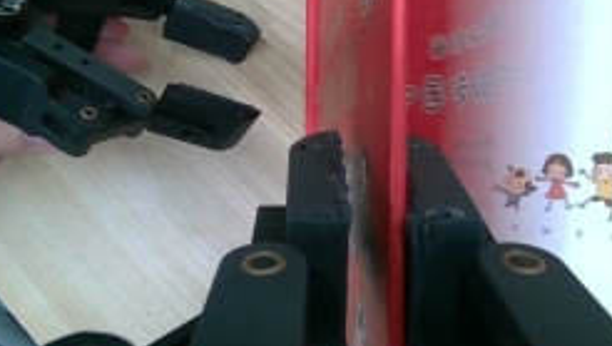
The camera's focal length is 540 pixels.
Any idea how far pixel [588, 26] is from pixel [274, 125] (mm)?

Around 142 mm.

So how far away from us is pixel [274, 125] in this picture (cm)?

Around 26.0 cm.

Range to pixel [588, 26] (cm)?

Around 21.4 cm.

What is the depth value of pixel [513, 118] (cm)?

Around 22.2 cm.

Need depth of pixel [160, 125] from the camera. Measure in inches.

Around 8.2 in.

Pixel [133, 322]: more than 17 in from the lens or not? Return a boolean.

False

